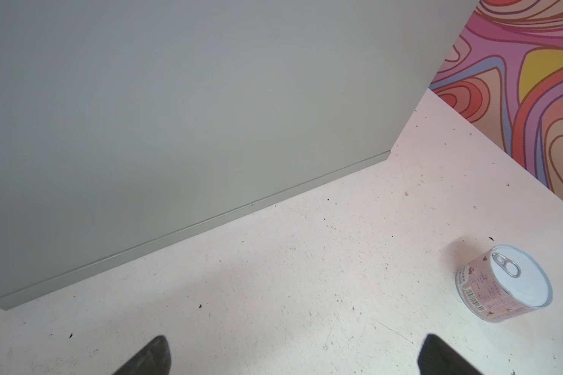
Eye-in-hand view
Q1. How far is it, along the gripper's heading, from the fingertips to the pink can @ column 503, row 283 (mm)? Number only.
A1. 159

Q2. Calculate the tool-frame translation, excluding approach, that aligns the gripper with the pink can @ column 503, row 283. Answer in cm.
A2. right: 24.2 / down: 11.8

